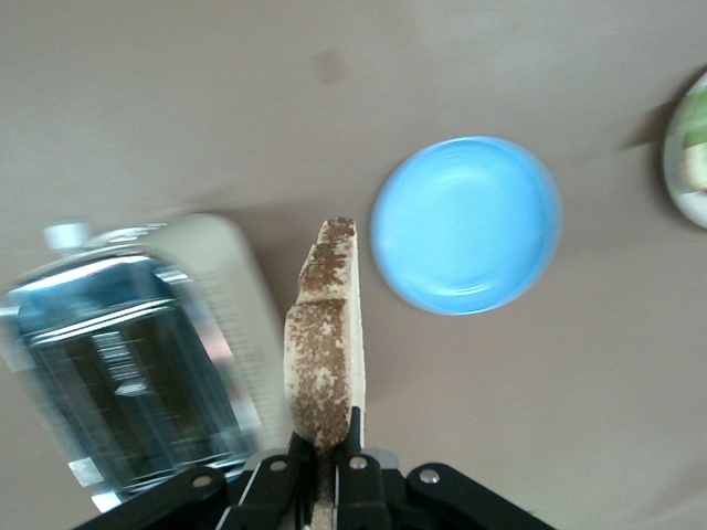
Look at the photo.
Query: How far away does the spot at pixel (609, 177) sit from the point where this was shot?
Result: Looks like 48.5 cm.
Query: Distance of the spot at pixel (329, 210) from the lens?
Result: About 48.4 cm from the camera.
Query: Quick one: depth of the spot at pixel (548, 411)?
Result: Roughly 56.9 cm.
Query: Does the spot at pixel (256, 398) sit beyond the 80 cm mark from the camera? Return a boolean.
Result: false
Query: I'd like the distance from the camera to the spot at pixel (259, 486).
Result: 10.7 cm, roughly.
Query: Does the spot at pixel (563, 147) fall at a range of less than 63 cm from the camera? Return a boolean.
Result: true
